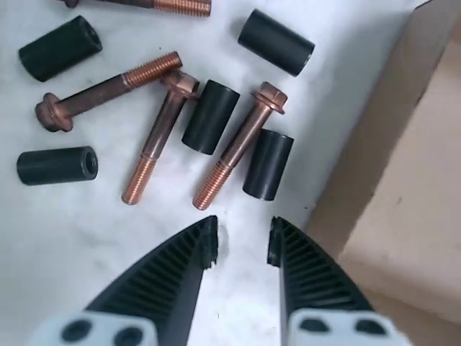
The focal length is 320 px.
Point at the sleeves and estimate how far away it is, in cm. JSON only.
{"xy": [209, 117], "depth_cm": 15.6}
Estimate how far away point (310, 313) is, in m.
0.079
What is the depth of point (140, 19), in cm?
15.9
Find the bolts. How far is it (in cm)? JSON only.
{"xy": [157, 139], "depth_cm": 16.3}
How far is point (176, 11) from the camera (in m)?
0.154
